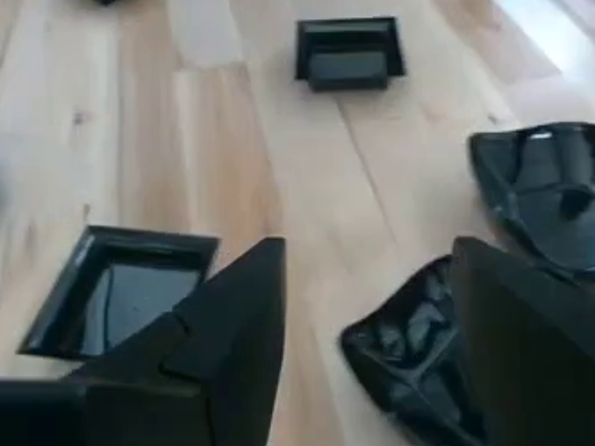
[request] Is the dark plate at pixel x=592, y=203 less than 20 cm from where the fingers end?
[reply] yep
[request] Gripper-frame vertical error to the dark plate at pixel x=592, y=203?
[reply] down: 4.1 cm
